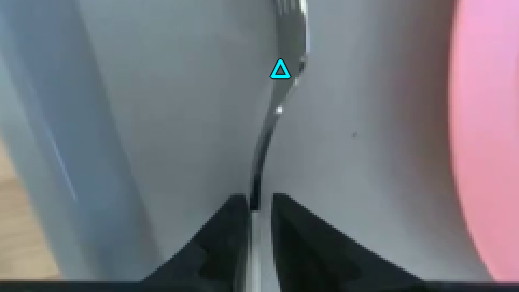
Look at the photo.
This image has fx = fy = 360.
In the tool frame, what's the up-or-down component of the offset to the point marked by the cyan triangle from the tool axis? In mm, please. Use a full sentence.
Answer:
The gripper's vertical error to the point marked by the cyan triangle, expressed in its own frame, is 42 mm up.
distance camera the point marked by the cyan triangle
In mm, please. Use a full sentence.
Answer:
The depth at the point marked by the cyan triangle is 102 mm.
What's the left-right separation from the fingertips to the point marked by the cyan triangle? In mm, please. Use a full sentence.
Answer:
The left/right gap between the gripper fingers and the point marked by the cyan triangle measures 7 mm to the right.
